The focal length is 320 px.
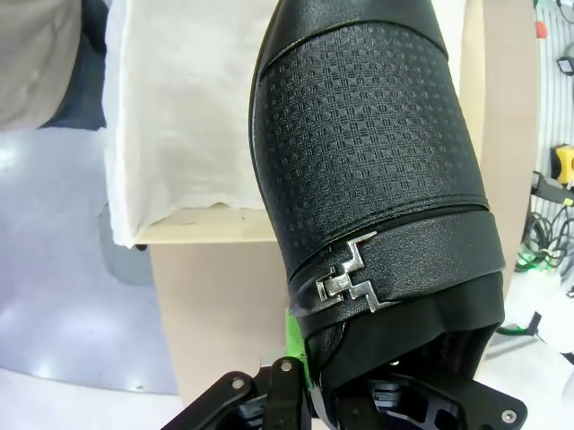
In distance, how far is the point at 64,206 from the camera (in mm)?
1160

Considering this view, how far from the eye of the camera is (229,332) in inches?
17.78

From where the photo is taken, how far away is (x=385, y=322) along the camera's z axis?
0.282 feet

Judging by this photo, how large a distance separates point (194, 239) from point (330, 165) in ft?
0.667

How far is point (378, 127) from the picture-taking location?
0.093 meters

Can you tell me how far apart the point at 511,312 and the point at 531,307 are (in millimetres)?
61

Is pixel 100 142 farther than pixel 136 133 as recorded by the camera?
Yes

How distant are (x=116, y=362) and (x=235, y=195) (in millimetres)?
1567

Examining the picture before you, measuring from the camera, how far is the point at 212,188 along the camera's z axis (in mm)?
376

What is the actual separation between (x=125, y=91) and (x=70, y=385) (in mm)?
1987

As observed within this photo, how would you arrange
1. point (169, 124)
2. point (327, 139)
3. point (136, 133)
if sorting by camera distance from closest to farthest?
point (327, 139)
point (136, 133)
point (169, 124)

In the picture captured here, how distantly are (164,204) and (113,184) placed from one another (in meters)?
0.090

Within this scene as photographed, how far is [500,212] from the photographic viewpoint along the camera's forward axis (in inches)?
18.09

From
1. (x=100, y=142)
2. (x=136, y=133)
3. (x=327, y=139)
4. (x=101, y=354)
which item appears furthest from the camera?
(x=101, y=354)

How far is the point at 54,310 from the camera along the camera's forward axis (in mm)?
1313

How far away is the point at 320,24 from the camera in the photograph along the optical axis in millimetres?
97

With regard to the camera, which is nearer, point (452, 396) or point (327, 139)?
point (452, 396)

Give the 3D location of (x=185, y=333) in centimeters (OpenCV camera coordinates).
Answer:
(-15.9, 14.9, 44.2)

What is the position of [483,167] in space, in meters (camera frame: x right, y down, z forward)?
(0.290, -0.098, 0.429)

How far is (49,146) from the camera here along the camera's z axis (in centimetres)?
106.5

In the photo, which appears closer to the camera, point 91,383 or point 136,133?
point 136,133

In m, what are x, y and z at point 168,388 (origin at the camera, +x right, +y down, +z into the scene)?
(-0.682, 0.852, 1.538)

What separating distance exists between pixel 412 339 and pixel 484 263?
0.032 meters
